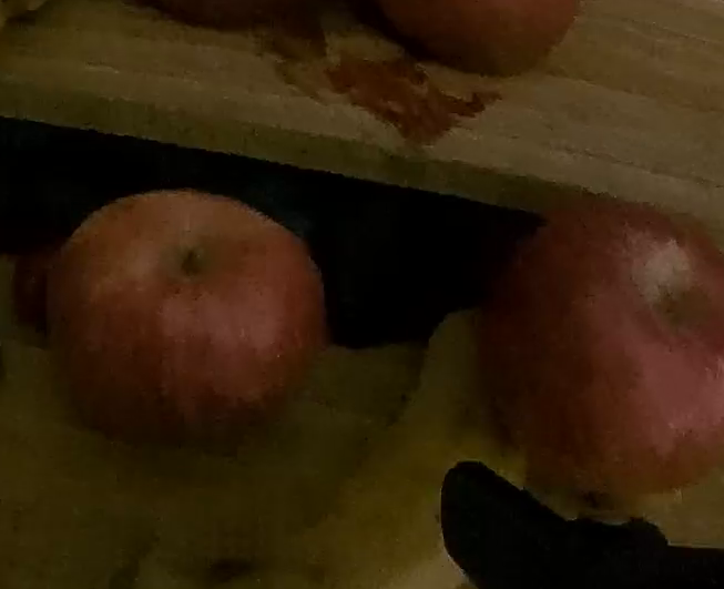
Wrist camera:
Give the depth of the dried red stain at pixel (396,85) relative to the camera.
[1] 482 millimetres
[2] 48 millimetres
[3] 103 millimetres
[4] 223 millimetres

4

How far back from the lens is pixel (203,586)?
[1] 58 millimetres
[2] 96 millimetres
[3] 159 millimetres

3

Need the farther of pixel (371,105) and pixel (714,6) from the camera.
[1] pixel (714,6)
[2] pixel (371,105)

1

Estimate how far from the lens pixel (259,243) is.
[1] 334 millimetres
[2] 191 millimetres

2

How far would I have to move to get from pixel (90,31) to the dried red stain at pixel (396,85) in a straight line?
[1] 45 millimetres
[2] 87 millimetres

2

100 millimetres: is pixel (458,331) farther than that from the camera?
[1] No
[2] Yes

2

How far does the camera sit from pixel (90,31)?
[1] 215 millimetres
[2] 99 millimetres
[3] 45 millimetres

1

